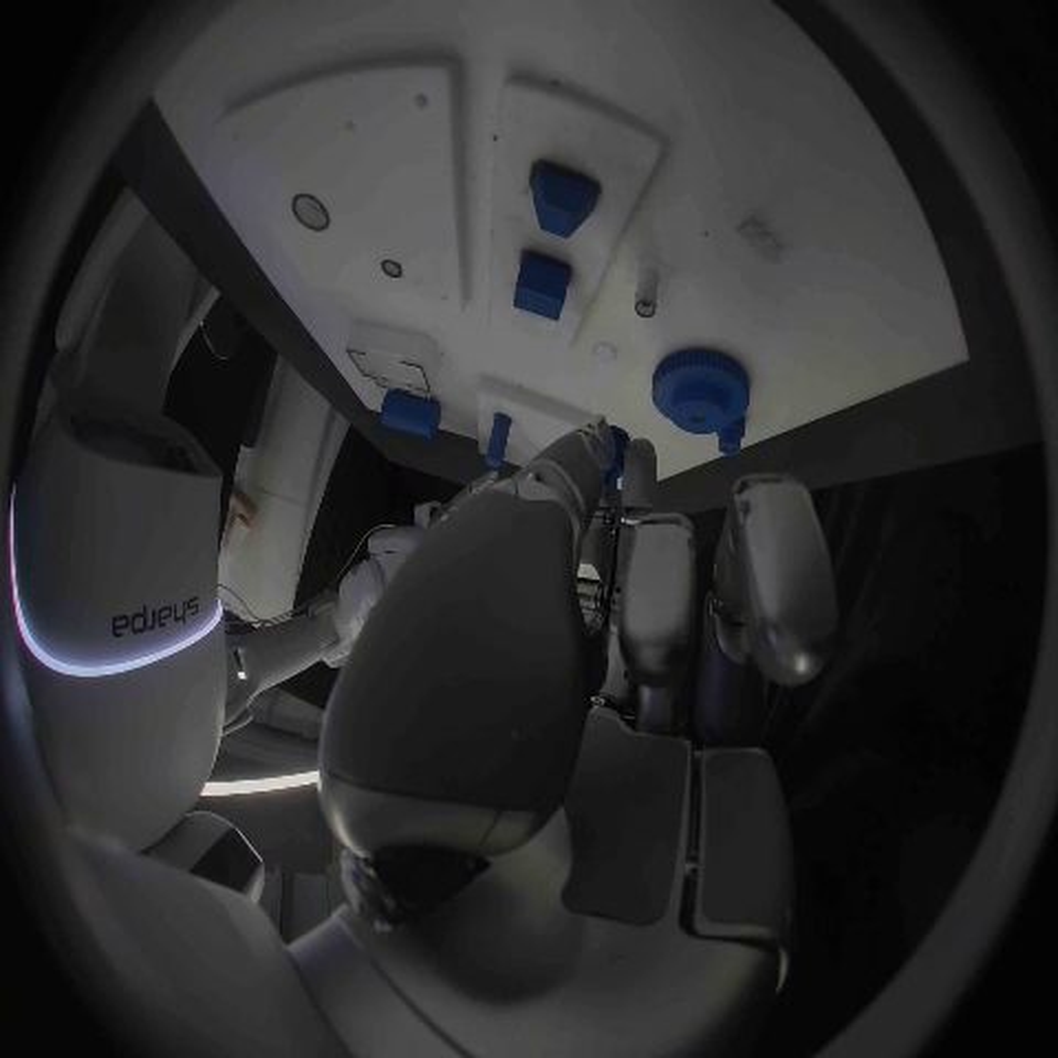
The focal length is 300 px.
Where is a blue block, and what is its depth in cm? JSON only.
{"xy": [541, 281], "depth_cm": 10.8}
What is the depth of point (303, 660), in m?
0.436
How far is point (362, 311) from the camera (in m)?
0.170
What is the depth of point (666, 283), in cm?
10.8
